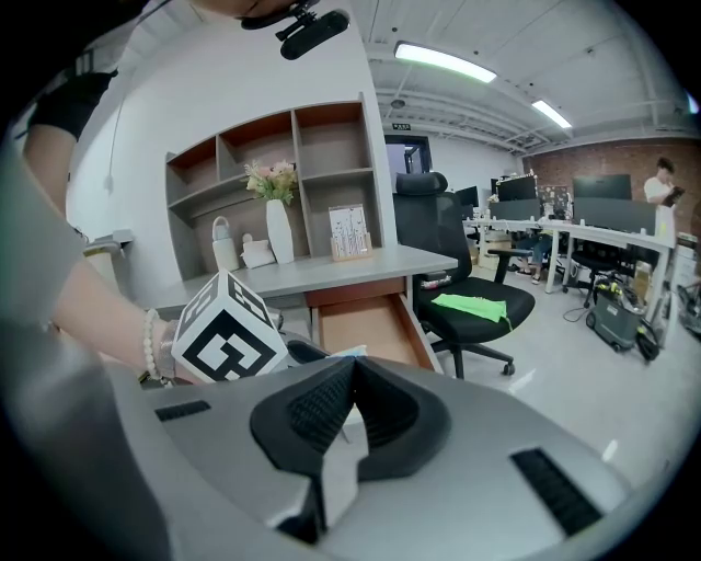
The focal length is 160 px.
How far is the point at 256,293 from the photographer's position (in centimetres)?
26.2

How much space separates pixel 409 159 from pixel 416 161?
0.614ft

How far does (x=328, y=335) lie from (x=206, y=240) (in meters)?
0.749

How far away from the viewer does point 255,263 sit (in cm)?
55.1

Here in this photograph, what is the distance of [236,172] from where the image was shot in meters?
0.541

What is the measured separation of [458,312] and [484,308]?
0.373 feet

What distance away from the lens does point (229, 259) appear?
0.548m

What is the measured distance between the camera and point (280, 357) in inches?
4.45

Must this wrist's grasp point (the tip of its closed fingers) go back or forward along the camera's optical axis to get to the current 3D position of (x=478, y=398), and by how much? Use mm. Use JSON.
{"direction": "back", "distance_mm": 62}

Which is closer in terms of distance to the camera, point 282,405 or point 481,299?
point 282,405

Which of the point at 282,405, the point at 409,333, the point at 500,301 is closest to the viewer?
the point at 282,405

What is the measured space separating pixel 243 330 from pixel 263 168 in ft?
1.713

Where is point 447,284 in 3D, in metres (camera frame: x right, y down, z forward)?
(0.560, 0.042, 0.909)

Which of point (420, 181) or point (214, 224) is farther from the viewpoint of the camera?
point (420, 181)

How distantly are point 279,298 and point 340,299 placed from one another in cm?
12.0

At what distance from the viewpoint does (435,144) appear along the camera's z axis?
2.918 m

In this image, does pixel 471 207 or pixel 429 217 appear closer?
pixel 429 217

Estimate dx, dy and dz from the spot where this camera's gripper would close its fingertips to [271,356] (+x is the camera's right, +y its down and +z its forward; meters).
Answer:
(-0.055, 0.007, 0.002)

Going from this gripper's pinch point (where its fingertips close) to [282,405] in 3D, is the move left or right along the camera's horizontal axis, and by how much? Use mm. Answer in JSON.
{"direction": "left", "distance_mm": 19}

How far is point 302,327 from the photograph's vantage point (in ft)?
1.018

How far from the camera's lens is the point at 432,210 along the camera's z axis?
0.919 metres

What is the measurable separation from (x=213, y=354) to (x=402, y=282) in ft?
1.041

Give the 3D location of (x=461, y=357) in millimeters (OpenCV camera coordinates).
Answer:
(571, 427, 732)

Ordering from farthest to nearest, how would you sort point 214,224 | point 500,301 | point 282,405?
1. point 500,301
2. point 214,224
3. point 282,405

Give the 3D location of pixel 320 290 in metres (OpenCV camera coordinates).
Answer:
(-0.065, 0.026, 0.315)

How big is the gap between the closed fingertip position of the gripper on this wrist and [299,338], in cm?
12.3

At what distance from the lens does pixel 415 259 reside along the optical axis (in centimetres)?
33.7
